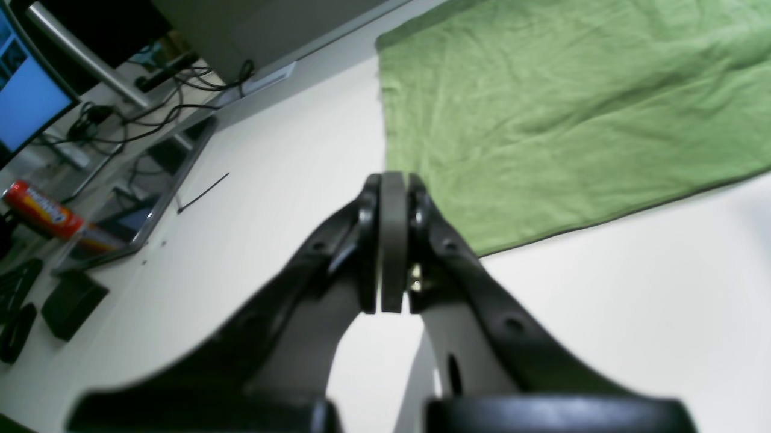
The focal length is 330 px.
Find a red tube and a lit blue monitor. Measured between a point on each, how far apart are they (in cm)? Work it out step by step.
Red tube: pixel (42, 210), depth ≈ 64.1 cm
Lit blue monitor: pixel (24, 102), depth ≈ 71.0 cm
Gap across the image ≈ 27.1 cm
Depth gap = 71.0 - 64.1 = 6.9 cm
Distance = √(gap across the image² + depth gap²) = √(27.1² + 6.9²) = 28.0 cm
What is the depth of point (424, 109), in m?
0.37
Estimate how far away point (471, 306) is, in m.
0.07
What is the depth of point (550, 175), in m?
0.24
